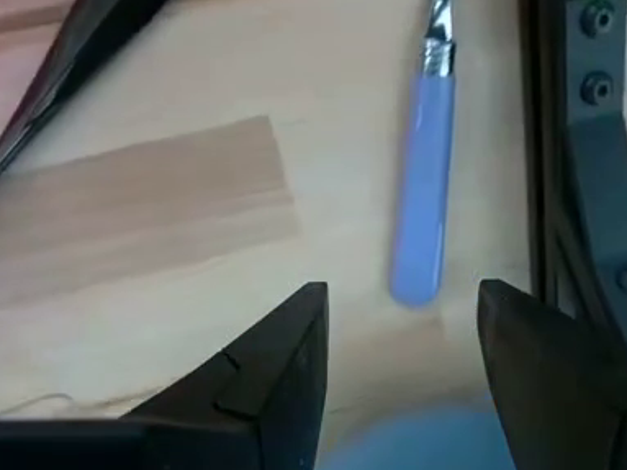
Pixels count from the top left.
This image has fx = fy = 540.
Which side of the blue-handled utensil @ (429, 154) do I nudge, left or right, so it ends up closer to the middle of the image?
Right.
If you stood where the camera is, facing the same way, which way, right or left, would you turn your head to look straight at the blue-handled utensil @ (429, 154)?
Right.
